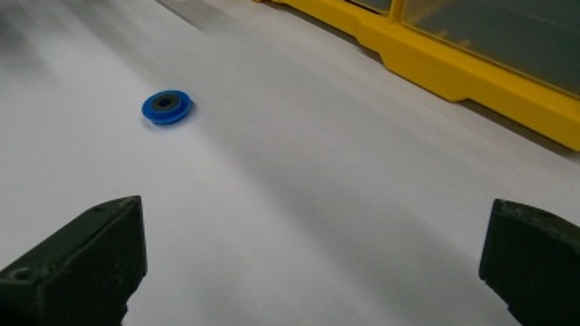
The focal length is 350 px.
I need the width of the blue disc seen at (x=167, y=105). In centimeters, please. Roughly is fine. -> approx. 3 cm
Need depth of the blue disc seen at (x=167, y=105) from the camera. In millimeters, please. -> approx. 216 mm
